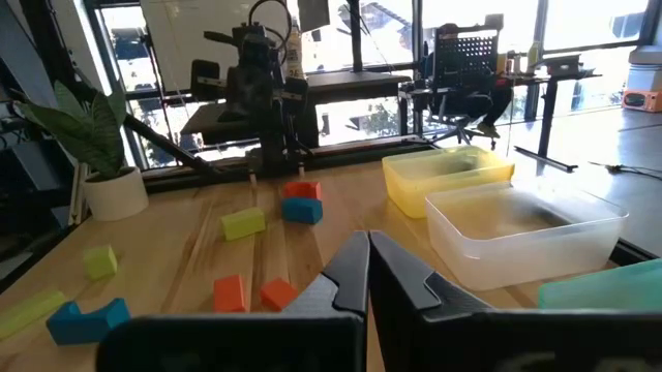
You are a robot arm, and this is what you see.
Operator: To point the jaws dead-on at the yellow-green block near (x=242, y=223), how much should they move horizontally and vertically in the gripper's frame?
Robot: To line the gripper up with the yellow-green block near (x=242, y=223) in its own frame, it should move 15.4 cm to the left and 17.2 cm down.
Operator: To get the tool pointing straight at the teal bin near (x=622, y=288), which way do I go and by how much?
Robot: Approximately 22.3 cm to the right and 11.8 cm down.
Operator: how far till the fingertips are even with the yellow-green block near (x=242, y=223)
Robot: Roughly 35.5 cm.
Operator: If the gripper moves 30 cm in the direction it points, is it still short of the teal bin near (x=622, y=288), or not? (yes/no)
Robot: No.
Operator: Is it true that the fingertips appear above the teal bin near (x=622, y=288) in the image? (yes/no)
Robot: Yes.
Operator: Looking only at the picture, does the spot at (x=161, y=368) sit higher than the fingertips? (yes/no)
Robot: No.
